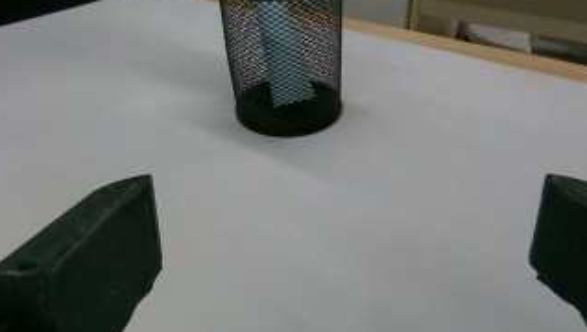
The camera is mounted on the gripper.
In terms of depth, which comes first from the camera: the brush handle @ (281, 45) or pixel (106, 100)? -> brush handle @ (281, 45)
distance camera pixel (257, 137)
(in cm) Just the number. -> 28.6
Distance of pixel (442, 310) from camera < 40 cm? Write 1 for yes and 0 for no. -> 1
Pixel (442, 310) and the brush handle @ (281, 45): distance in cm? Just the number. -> 17.5
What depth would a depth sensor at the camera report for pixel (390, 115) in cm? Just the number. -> 30.5
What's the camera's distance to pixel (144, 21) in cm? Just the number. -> 50.1
